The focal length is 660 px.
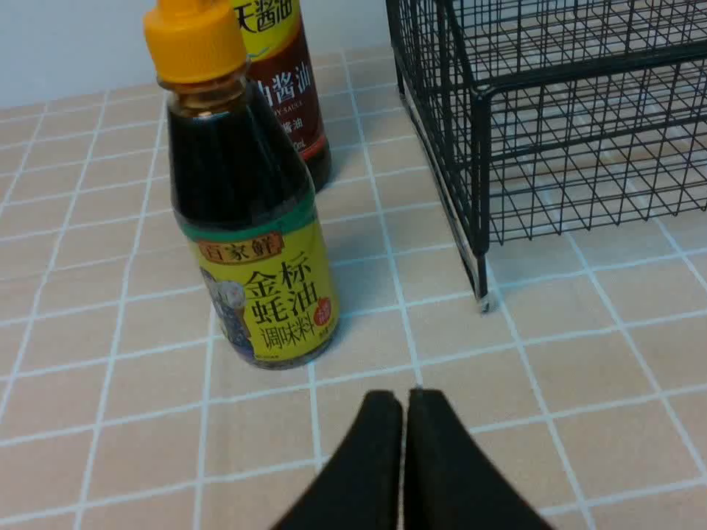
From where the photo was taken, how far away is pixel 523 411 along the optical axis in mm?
275

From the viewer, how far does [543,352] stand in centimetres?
29.7

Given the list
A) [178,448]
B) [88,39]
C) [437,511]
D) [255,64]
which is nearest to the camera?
[437,511]

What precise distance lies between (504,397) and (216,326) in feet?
0.479

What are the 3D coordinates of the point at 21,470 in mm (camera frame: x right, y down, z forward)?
(-138, 86, 286)

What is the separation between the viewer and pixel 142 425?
29.5 cm

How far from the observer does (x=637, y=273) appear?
0.327 metres

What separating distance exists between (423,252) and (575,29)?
287 mm

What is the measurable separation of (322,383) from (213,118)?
0.130m

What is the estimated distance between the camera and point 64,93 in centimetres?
54.8

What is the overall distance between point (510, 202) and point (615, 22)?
260 mm

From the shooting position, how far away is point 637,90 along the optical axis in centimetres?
45.6

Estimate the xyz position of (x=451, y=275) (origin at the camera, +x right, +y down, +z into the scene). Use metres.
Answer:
(0.051, 0.006, 0.342)

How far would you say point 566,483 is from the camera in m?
0.249

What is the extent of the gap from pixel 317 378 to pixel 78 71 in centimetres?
37.1

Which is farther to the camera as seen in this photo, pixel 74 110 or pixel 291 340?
pixel 74 110

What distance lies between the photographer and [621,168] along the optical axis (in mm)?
392

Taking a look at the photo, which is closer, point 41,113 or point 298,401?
point 298,401

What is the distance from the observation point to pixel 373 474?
0.085 metres

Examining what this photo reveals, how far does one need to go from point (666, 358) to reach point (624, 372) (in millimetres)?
21

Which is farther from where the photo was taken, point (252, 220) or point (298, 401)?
point (298, 401)

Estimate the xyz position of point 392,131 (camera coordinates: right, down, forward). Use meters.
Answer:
(0.027, -0.092, 0.456)

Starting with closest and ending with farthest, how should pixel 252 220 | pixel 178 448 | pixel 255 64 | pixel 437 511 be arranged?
pixel 437 511 → pixel 252 220 → pixel 178 448 → pixel 255 64
